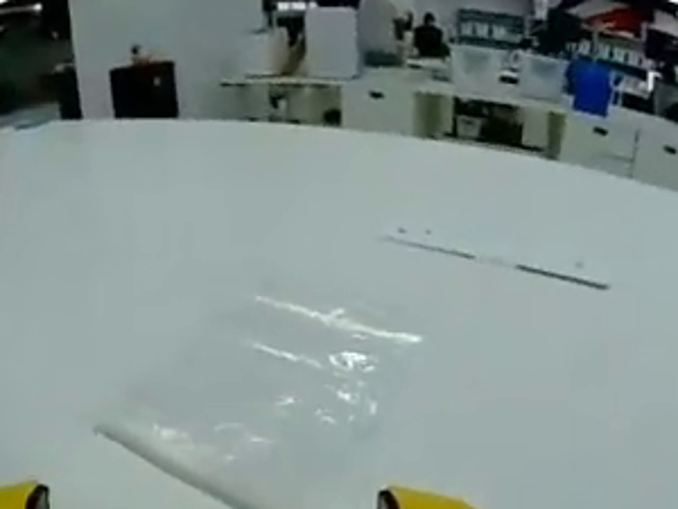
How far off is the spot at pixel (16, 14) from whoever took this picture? 14.5 ft or so.
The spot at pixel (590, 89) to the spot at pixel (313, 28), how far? Best guess: 4.9 ft.
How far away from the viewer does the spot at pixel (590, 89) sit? Roughly 7.0 ft.
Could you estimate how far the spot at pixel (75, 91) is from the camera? It's 9.4 ft away.
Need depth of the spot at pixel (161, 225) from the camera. 2.0 ft from the camera.
